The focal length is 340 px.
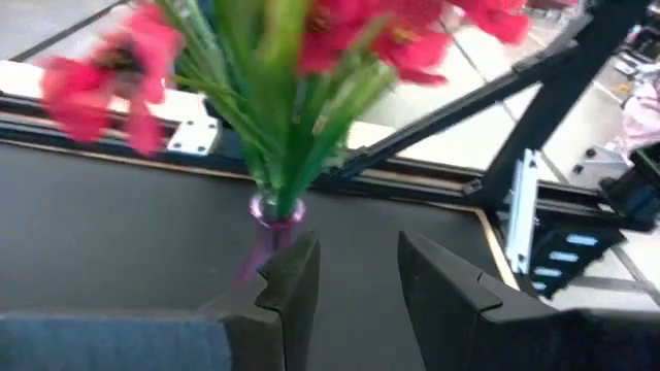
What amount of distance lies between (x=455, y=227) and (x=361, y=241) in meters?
0.14

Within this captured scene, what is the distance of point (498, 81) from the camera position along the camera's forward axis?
36.5 cm

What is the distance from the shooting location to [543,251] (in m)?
0.53

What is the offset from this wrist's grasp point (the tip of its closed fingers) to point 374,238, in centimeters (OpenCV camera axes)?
(4.1, 4.1, 29.1)

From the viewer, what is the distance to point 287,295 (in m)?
0.06

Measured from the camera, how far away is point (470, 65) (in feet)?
11.11

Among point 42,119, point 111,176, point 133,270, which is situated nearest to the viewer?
point 133,270

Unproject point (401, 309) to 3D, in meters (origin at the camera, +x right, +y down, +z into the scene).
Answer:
(0.070, 0.123, 0.337)

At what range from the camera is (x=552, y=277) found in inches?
22.36

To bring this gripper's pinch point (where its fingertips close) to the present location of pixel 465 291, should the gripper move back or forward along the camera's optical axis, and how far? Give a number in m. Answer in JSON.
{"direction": "back", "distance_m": 0.044}

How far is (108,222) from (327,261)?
0.764ft

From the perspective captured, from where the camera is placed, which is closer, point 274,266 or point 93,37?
point 274,266

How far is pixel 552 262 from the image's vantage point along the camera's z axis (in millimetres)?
541

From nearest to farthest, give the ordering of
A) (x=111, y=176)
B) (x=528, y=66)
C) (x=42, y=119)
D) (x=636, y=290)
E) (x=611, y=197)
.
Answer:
(x=528, y=66)
(x=111, y=176)
(x=42, y=119)
(x=611, y=197)
(x=636, y=290)

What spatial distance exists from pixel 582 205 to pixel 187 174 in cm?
58.3

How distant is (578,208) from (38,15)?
138.66 inches

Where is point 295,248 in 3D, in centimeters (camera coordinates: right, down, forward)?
(-0.9, 1.6, 8.7)

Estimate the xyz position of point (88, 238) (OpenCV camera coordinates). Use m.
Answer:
(-0.242, 0.050, 0.328)

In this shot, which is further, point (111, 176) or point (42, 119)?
point (42, 119)

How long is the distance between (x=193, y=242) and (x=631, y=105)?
267.3cm

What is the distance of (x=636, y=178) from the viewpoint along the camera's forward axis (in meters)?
0.49

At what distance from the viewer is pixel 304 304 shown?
0.252 feet

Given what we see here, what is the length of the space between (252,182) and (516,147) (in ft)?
1.10

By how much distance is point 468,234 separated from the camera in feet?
1.43

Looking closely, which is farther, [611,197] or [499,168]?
[611,197]

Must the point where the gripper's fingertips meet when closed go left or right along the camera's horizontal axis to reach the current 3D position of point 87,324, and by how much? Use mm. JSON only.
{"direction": "left", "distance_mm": 36}

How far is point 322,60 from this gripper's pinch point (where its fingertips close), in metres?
0.07
